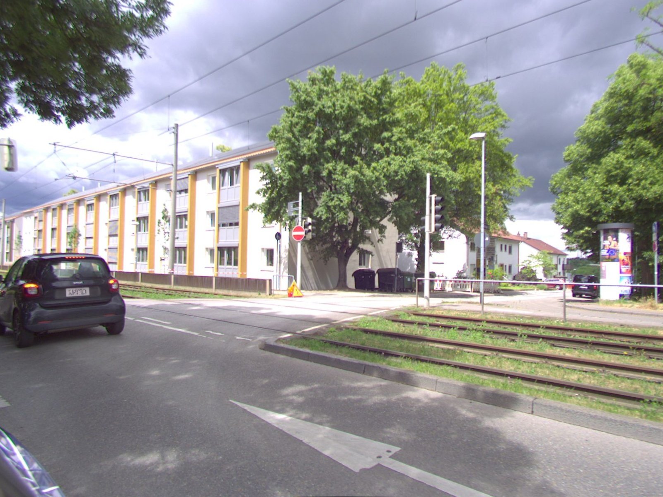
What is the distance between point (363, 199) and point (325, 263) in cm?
469

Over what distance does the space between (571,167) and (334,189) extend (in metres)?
14.8

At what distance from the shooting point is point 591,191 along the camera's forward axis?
22.3 meters

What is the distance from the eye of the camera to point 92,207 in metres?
46.1

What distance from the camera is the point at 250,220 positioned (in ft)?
88.8

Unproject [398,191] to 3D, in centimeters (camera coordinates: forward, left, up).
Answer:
(2484, -401, 334)

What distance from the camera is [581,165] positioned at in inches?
988

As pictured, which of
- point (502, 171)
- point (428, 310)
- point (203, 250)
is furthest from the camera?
point (502, 171)

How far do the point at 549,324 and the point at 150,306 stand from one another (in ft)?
36.3

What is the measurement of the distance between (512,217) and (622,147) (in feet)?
43.7

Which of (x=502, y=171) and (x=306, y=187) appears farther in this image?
(x=502, y=171)

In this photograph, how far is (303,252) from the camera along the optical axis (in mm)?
25323

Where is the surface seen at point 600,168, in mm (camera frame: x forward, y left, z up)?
(22808, -15134, 4390)

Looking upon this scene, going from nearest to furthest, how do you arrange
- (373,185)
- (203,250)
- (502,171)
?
(373,185)
(203,250)
(502,171)

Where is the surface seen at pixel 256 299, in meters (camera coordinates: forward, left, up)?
(15.09, 2.73, -1.81)

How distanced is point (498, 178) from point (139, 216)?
30.6 meters

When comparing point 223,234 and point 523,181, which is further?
point 523,181

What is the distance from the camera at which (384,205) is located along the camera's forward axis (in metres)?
22.2

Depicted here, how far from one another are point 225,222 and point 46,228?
148ft

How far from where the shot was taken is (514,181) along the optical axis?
2995cm

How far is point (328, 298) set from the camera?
52.9 ft

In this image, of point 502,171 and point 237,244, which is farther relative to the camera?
point 502,171

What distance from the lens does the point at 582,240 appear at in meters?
22.7
